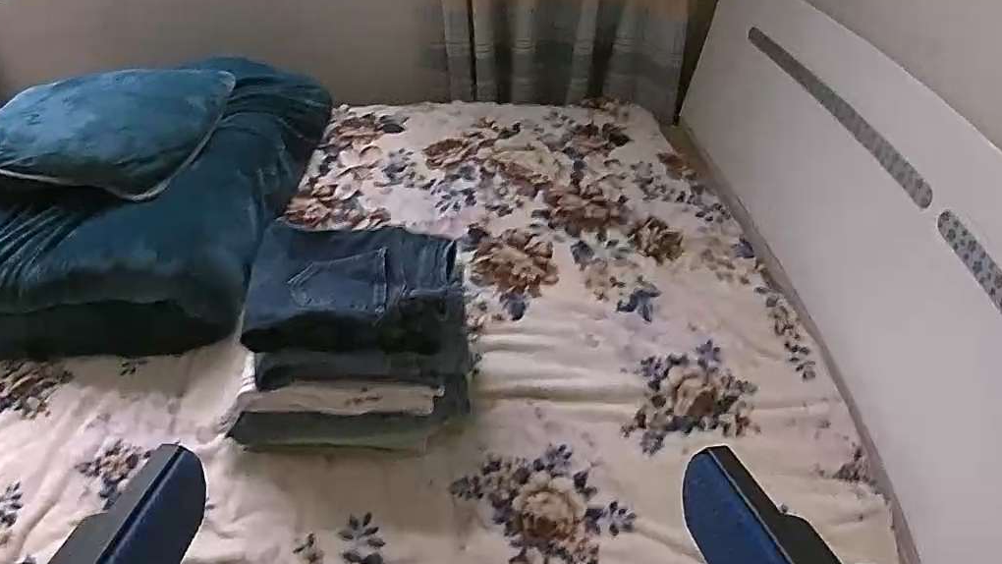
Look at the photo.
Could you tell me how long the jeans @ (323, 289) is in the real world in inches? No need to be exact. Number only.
10
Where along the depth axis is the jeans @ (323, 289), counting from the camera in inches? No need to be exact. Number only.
29
